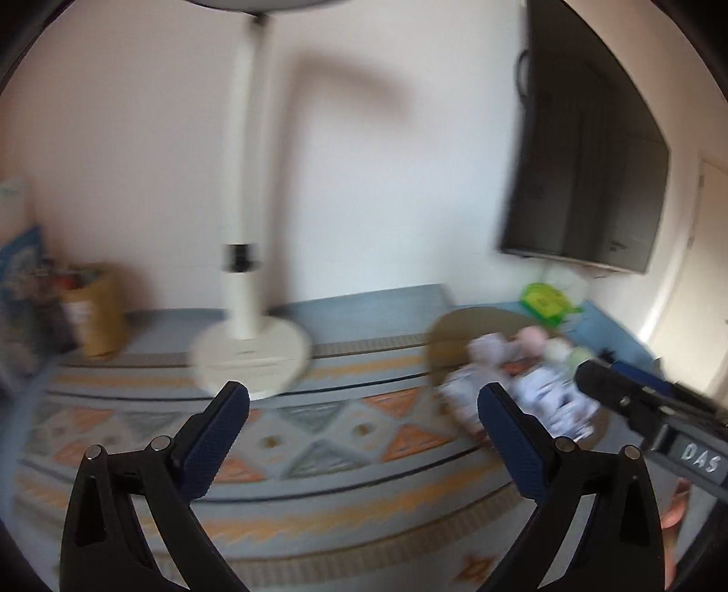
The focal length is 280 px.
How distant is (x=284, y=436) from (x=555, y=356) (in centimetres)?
31.7

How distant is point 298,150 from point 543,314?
0.577 m

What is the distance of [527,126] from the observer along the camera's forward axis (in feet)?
0.969

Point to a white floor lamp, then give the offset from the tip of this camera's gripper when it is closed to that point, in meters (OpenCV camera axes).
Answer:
(248, 228), offset (-0.134, -0.125, 0.176)

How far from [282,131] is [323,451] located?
1.269 feet

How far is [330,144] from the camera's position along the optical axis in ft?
1.113

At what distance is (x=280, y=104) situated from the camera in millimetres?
289

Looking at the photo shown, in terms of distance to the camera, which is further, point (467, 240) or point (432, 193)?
point (467, 240)

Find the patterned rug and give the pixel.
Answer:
(319, 437)

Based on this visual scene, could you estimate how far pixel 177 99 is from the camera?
0.235 metres

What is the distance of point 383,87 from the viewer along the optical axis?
31.0cm

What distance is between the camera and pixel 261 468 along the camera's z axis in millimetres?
222

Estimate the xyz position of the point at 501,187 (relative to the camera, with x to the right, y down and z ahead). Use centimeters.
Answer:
(26.3, -21.7, 44.4)

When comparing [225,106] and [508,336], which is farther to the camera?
[508,336]

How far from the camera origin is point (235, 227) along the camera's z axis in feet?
0.973

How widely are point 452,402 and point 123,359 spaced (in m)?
0.434

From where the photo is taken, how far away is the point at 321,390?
1.062 feet

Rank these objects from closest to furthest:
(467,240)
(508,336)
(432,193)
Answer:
(508,336) < (432,193) < (467,240)

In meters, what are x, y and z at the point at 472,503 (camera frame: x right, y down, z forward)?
(0.110, 0.196, 0.207)

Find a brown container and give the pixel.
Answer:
(96,310)
